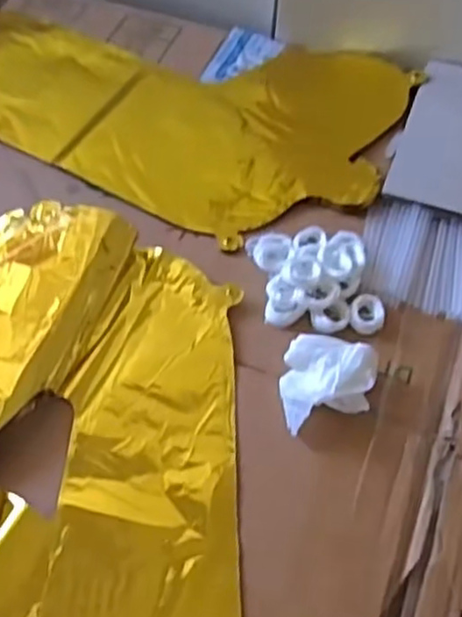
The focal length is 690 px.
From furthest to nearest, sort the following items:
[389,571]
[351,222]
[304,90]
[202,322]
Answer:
[304,90]
[351,222]
[202,322]
[389,571]

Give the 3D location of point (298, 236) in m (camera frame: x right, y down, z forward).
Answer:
(0.047, -0.050, 0.503)

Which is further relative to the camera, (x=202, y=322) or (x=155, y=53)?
(x=155, y=53)

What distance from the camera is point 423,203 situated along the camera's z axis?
1.735 ft

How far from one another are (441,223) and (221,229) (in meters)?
0.16

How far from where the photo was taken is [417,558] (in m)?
0.39

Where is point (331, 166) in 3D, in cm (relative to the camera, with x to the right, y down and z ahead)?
(7.6, -10.8, 54.8)

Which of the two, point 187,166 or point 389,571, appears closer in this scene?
point 389,571

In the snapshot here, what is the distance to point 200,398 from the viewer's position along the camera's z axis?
432 millimetres

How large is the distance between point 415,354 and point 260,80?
28.2 cm

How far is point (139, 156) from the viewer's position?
546 mm

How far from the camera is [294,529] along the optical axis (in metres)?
0.39

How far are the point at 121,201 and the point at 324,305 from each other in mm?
173

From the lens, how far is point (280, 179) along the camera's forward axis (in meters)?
0.54

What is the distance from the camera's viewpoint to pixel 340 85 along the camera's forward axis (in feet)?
1.97

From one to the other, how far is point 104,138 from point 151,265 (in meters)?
0.14

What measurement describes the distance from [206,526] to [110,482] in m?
0.06

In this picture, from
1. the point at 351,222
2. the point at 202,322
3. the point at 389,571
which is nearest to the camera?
the point at 389,571

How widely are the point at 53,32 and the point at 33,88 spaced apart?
0.08 m

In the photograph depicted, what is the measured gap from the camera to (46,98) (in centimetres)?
58.2

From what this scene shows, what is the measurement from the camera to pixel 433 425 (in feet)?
1.42

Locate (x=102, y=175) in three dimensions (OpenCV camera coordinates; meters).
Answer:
(-0.100, -0.101, 0.532)

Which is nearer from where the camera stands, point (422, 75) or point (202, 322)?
point (202, 322)
